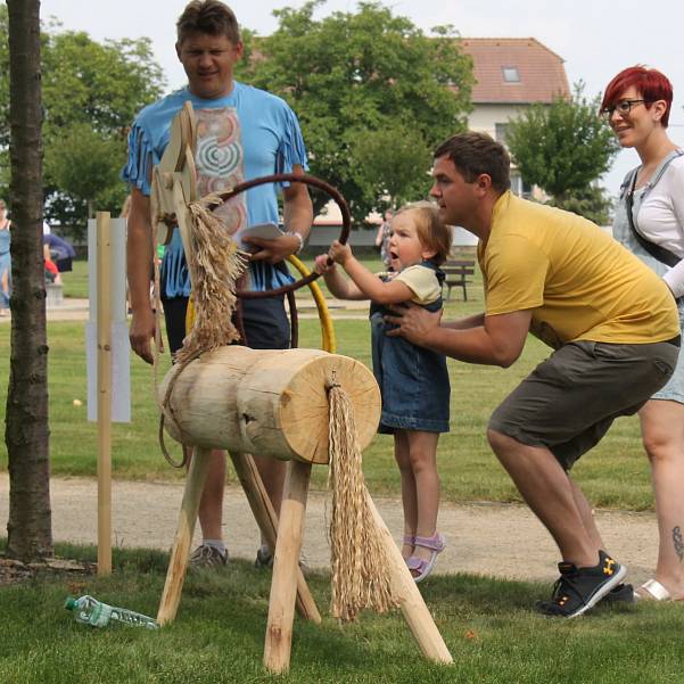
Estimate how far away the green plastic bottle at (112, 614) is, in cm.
491.0
